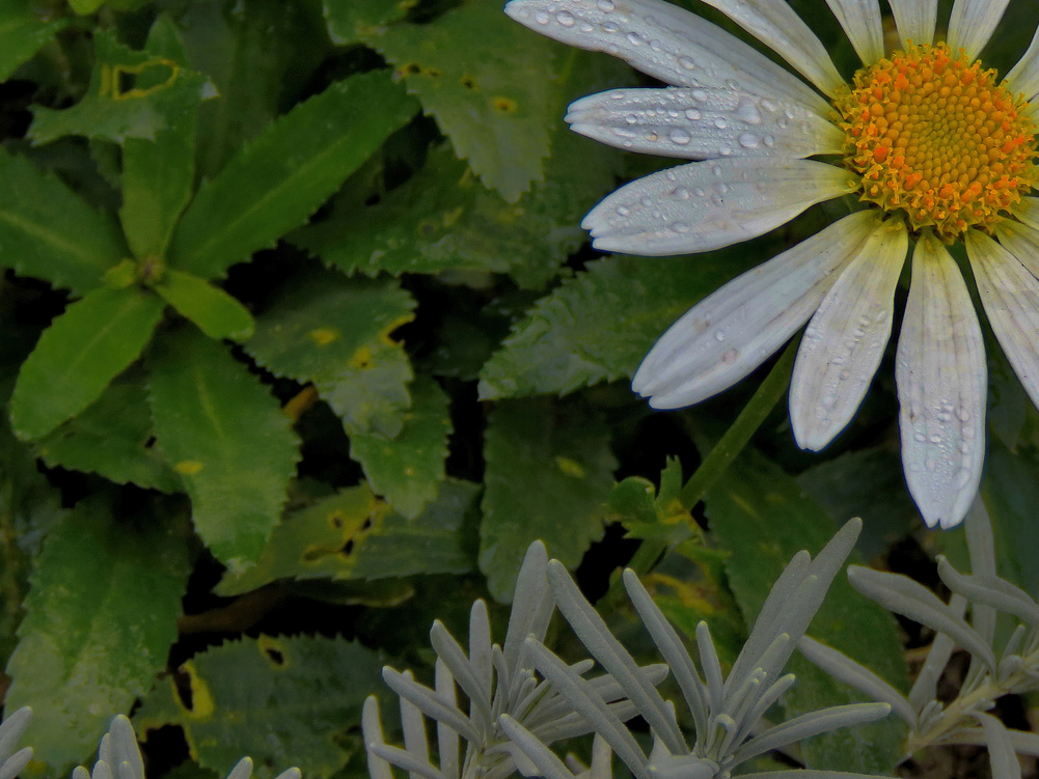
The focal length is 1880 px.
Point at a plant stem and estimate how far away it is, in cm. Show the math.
Position in the image: (728, 447)
Edge pixels: (633, 569), (796, 339)
Span in pixels = √((796 − 633)² + (569 − 339)²) = 282 px
Actual span ≈ 2.3 cm
Depth = focal length × actual span ÷ span in pixels = 1880 × 2.3 ÷ 282 = 15.3 cm
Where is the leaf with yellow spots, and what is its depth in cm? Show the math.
Position in the image: (365, 539)
Edge pixels: (220, 583), (473, 511)
Span in pixels = √((473 − 220)² + (583 − 511)²) = 263 px
Actual span ≈ 2.5 cm
Depth = focal length × actual span ÷ span in pixels = 1880 × 2.5 ÷ 263 = 17.9 cm
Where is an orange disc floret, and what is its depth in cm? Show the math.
Position in the image: (937, 139)
Edge pixels: (856, 78), (1018, 200)
Span in pixels = √((1018 − 856)² + (200 − 78)²) = 203 px
Actual span ≈ 1.8 cm
Depth = focal length × actual span ÷ span in pixels = 1880 × 1.8 ÷ 203 = 16.7 cm
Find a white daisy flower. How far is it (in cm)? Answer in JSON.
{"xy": [934, 145], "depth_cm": 16.7}
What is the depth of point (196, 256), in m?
0.185
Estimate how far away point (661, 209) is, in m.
0.147
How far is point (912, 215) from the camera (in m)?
0.166
